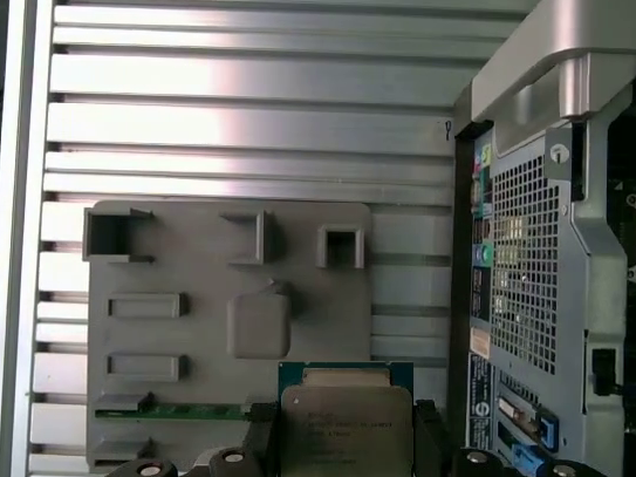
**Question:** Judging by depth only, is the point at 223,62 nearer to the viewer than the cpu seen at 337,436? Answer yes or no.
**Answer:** No

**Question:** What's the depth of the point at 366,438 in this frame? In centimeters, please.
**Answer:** 14.9

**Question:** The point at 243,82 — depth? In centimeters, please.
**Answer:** 37.2

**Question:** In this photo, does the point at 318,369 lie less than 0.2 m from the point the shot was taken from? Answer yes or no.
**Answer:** Yes

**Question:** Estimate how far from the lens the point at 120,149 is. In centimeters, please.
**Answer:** 37.2

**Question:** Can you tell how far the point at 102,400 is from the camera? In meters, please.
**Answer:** 0.340

